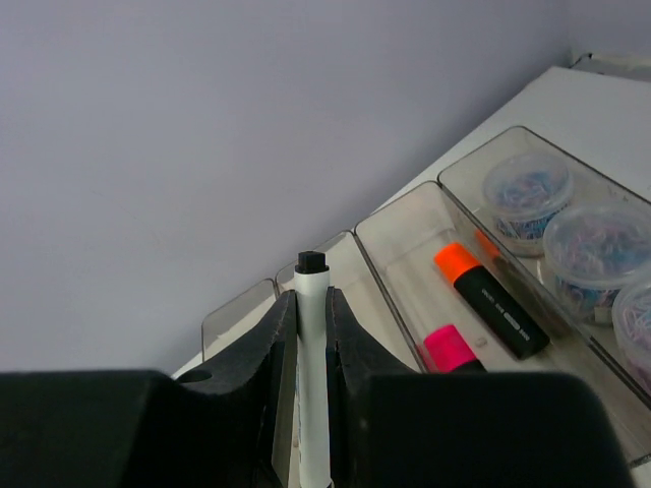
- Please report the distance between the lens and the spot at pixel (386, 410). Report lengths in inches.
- 1.3 in.
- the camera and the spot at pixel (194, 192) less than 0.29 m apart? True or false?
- False.
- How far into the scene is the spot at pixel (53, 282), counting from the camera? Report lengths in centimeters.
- 36.1 cm.
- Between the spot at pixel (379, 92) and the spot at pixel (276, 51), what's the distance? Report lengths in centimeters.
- 10.8 cm.
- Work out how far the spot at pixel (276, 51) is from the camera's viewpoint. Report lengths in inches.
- 13.2 in.
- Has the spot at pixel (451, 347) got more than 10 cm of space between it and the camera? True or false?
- True.
